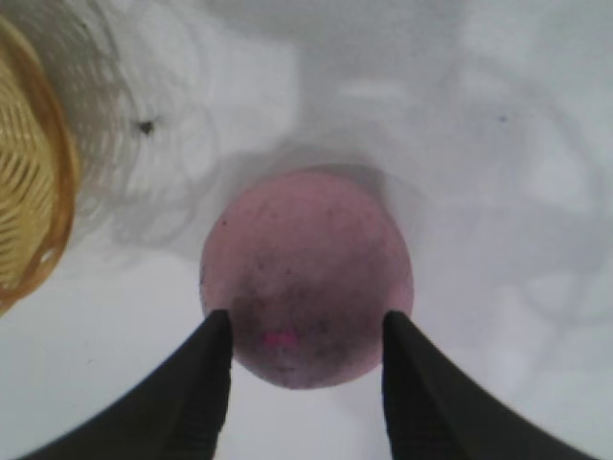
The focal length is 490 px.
Input: Give the depth of the surface at (490,195) relative to the camera.
a. 16.4 cm
b. 25.9 cm
Output: a. 16.4 cm
Input: The surface at (528,48) is how far from the camera?
a. 28.1 cm
b. 4.0 cm
c. 7.7 cm
d. 14.7 cm
Output: d. 14.7 cm
Input: Camera-to-surface at (383,26) range?
a. 26.6 cm
b. 14.9 cm
Output: b. 14.9 cm
Input: Next: the surface at (222,247) or the surface at (421,142), which is closer to the camera?
a. the surface at (222,247)
b. the surface at (421,142)
Output: a. the surface at (222,247)
Input: Measure the straight-line distance from the surface at (528,48) to the surface at (494,414).
a. 7.3 cm
b. 26.9 cm
c. 17.4 cm
d. 11.3 cm
Output: d. 11.3 cm
Input: ok so the surface at (170,80) and the surface at (494,414), which one is further away from the camera in this shot
a. the surface at (170,80)
b. the surface at (494,414)
Output: a. the surface at (170,80)
